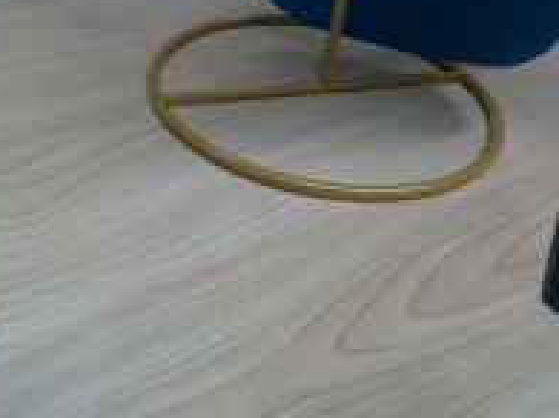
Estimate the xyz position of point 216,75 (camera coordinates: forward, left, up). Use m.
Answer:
(0.288, 0.030, 0.063)

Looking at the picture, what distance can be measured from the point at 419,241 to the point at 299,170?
0.051m

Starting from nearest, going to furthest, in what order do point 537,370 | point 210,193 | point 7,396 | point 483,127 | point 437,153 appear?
point 7,396 < point 537,370 < point 210,193 < point 437,153 < point 483,127

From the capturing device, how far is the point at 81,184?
0.699 feet

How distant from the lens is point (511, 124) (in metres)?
0.291

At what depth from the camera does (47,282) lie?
0.583 ft

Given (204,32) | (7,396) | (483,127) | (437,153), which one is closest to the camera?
(7,396)

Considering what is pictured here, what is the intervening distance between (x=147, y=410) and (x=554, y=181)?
0.186 m

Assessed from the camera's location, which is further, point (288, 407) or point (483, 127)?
point (483, 127)

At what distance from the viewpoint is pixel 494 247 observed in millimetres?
221

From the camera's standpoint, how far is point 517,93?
31.8 cm

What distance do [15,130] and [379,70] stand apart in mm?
178

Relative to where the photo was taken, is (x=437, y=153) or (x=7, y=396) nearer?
(x=7, y=396)

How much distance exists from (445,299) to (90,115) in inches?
5.97

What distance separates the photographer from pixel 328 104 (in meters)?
0.281

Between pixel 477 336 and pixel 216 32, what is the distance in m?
0.210

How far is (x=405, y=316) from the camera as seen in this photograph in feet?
0.624

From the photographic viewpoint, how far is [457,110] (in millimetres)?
294

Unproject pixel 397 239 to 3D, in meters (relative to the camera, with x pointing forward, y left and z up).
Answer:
(0.216, -0.039, -0.010)

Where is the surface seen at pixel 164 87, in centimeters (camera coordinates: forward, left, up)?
(27.3, 5.2, 5.5)

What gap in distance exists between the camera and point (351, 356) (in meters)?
0.175

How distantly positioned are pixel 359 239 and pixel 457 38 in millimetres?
111
